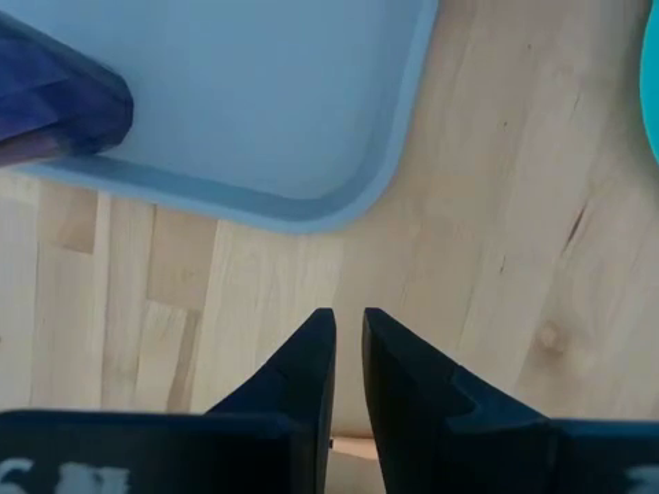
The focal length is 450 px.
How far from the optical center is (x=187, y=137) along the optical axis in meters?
0.304

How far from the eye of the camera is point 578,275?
0.989ft

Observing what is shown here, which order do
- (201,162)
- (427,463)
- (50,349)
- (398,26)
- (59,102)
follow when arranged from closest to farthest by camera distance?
(427,463)
(59,102)
(398,26)
(201,162)
(50,349)

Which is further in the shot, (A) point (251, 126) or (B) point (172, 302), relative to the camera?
(B) point (172, 302)

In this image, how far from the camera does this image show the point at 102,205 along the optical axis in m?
0.323

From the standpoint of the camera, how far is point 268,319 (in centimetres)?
32.7

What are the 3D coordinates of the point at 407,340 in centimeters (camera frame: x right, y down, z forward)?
(1.5, 1.8, 8.7)

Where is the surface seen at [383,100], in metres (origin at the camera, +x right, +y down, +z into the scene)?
(0.034, -0.094, 0.289)

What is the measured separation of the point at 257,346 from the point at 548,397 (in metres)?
0.211

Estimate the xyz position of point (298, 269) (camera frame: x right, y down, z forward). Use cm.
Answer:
(-2.3, 1.6, 31.8)

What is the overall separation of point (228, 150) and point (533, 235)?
0.211 m

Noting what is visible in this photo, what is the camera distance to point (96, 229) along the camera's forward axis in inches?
12.87

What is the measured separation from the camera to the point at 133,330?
1.113 ft

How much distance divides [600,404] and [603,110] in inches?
7.77

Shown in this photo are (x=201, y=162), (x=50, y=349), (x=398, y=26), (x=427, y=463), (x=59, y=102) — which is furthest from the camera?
(x=50, y=349)

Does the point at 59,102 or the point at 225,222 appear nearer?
the point at 59,102

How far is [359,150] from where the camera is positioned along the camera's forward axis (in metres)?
0.297

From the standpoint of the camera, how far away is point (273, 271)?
0.320 m

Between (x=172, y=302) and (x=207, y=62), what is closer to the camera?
(x=207, y=62)

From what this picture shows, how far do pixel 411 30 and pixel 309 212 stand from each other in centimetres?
12.9

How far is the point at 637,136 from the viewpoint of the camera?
282 millimetres

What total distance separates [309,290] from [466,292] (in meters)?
0.108

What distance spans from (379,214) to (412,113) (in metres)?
0.069
